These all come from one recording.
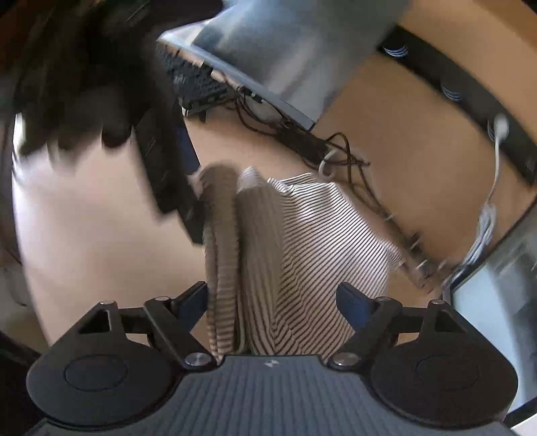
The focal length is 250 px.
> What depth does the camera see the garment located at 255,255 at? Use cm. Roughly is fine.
15
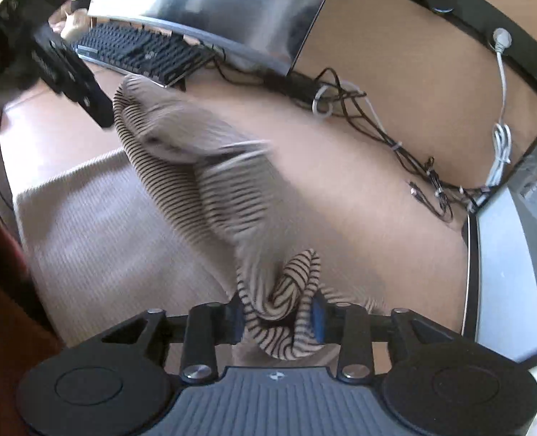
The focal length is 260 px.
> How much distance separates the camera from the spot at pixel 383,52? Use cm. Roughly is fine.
41
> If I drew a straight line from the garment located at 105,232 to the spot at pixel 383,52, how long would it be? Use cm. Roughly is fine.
53
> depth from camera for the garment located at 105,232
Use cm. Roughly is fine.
19
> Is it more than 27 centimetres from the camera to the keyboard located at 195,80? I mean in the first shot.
Yep.
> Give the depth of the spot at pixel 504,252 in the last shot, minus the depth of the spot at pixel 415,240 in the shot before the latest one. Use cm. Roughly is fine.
-23
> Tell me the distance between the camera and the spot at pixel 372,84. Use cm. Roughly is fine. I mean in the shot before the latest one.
45
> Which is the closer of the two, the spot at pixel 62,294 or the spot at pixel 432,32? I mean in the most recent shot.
spot at pixel 62,294
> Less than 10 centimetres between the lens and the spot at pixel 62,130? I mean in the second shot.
Nope.
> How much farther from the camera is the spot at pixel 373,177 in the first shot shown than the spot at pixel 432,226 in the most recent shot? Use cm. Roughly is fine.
14
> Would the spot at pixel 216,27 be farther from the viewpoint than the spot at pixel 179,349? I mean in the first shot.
Yep.
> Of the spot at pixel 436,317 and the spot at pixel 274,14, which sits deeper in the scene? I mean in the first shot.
spot at pixel 274,14
